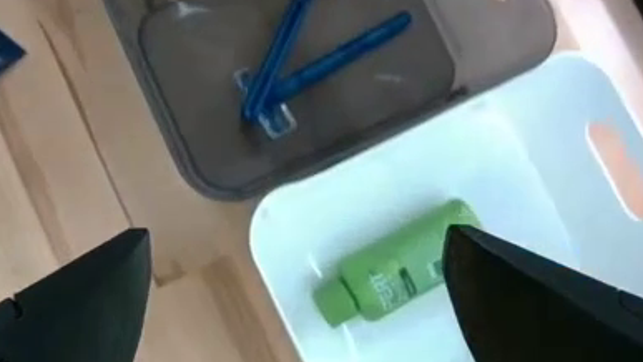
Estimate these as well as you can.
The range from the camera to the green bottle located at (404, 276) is 28.4 cm.
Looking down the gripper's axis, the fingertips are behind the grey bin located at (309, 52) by 23.2 cm.
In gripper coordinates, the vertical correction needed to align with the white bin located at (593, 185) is 5.7 cm down.
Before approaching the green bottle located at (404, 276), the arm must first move 6.6 cm right and 9.9 cm down.
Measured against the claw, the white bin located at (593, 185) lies right.
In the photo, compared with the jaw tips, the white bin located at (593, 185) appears higher.
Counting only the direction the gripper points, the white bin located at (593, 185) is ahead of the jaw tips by 17.5 cm.
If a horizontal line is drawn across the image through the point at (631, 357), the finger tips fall above it.
